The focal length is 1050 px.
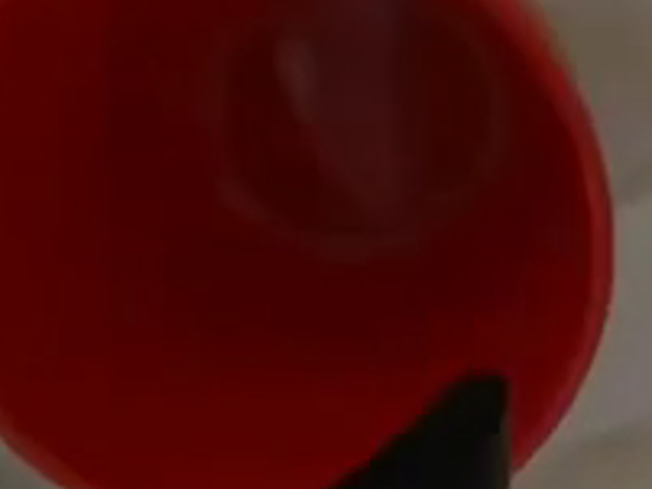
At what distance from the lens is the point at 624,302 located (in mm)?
222

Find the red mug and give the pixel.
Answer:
[254,195]

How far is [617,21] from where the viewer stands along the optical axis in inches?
8.00

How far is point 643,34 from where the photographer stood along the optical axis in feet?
0.666

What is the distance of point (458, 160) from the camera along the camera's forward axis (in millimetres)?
189

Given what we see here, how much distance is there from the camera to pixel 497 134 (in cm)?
18.7
